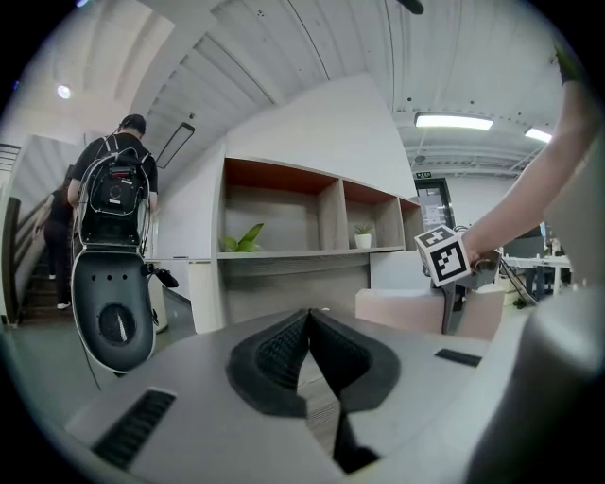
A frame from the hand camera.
Find the distance between the spot at x=264, y=275 and the camera. Use a full sentence. The depth of the spot at x=264, y=275 is 15.5 inches.
Quick one: depth of the spot at x=181, y=189? Use a full sentence. From the lens, the spot at x=181, y=189 is about 81.9 inches away.
At what distance from the camera does the spot at x=178, y=299 appear? Use a full sentence. The distance between the lens and the spot at x=178, y=299 is 72.5 inches.
Find the distance between the spot at x=223, y=223 and the camera. Use a full sentence. Measured from the camera, the spot at x=223, y=223 is 13.0 inches away.
